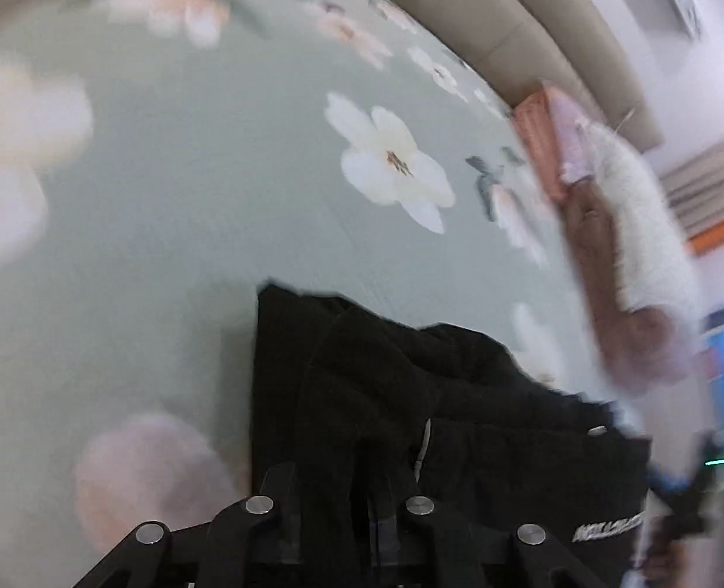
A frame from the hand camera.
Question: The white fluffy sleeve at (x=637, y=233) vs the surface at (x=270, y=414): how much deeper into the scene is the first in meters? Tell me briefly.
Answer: 0.600m farther.

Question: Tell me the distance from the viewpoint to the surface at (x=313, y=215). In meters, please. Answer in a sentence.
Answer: The depth is 0.244m.

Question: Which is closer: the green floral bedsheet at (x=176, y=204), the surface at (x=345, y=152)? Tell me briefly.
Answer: Should be the green floral bedsheet at (x=176, y=204).

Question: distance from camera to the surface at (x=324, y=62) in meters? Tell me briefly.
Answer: Close to 0.364m.

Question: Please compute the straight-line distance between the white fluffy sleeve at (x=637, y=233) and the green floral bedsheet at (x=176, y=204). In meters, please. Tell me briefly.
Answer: 1.009m

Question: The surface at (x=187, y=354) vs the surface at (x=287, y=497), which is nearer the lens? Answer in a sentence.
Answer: The surface at (x=287, y=497) is in front.

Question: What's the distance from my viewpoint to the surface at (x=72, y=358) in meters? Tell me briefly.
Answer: Maybe 0.115m.

